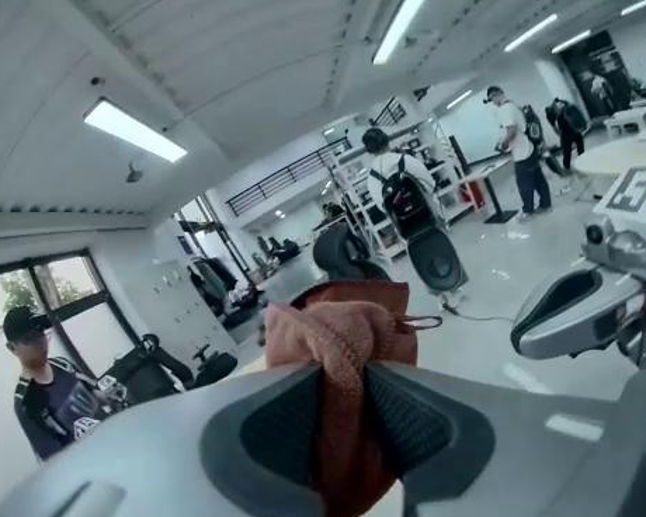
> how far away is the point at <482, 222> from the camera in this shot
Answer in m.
It's roughly 2.67 meters from the lens.
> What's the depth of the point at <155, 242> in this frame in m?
Somewhere near 3.32 meters.
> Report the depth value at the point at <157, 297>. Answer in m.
Looks like 2.26 meters.
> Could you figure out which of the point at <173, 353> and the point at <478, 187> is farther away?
That would be the point at <478, 187>.
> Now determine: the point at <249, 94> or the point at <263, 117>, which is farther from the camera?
The point at <263, 117>, by depth.
